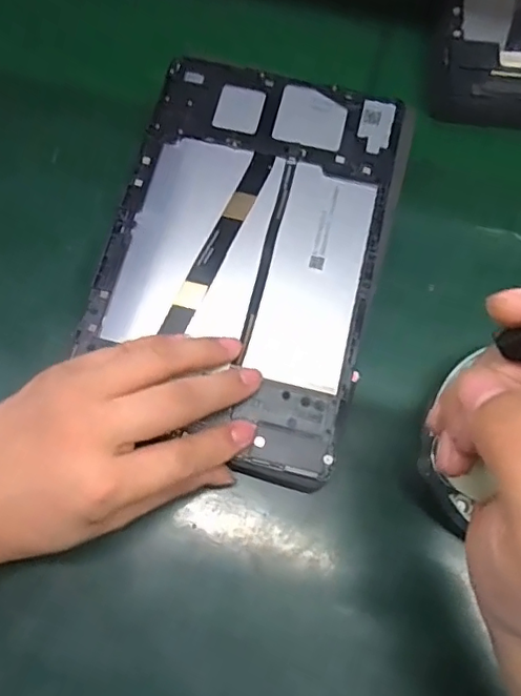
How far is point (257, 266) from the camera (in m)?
0.339
